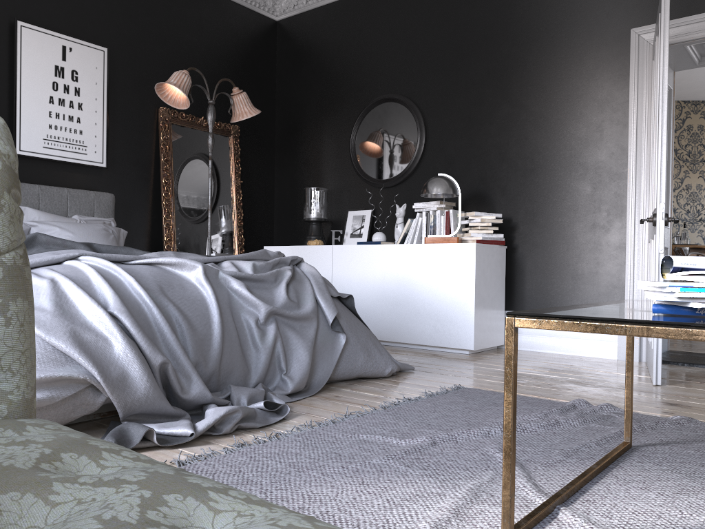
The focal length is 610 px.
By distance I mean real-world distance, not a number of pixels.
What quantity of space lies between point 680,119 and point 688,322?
11.9m

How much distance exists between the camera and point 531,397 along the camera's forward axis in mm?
3250

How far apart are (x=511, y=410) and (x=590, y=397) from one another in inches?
80.1

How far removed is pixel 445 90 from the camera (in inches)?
224

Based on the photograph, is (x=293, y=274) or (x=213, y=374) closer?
(x=213, y=374)

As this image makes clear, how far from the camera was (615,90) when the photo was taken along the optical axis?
15.6ft

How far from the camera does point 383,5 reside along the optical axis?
6.13m

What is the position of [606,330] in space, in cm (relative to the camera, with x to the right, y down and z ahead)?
(55, 12, 132)

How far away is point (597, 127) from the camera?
4.83 m

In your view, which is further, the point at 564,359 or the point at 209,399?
the point at 564,359

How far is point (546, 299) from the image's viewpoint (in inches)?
200

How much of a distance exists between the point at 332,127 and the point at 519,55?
2.13 meters

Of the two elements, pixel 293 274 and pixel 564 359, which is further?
pixel 564 359

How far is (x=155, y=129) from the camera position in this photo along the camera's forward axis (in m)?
5.86

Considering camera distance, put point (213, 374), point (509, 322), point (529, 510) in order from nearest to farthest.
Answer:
1. point (509, 322)
2. point (529, 510)
3. point (213, 374)

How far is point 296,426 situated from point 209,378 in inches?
20.0

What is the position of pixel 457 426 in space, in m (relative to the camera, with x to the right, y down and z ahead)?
(0.44, 0.63, 2.58)

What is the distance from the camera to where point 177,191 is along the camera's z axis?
5.95m

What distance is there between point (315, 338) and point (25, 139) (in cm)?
317

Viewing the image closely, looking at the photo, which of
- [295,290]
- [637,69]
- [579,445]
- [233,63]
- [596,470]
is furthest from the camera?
[233,63]

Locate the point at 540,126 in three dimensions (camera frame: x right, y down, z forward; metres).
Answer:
(1.58, -1.26, 5.12)

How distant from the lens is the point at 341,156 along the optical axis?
21.2 ft

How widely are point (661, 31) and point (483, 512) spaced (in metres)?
3.20
